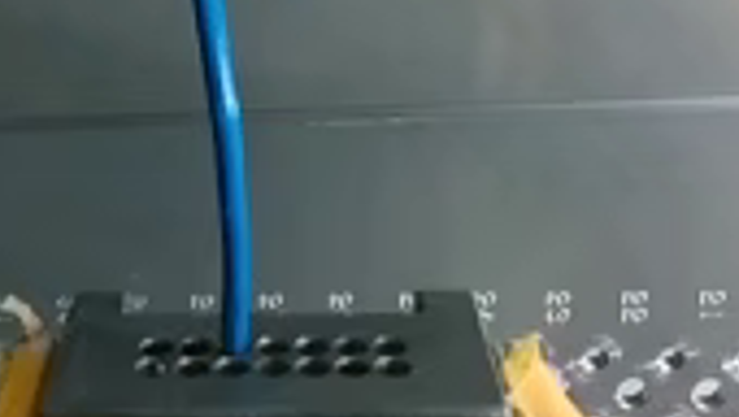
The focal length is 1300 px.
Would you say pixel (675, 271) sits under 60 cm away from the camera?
yes
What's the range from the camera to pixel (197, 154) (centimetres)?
36.3 cm
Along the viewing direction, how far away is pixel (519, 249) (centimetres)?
36.4 cm
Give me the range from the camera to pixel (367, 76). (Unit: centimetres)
35.6 cm
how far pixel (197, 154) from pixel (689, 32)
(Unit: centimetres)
13.4 cm
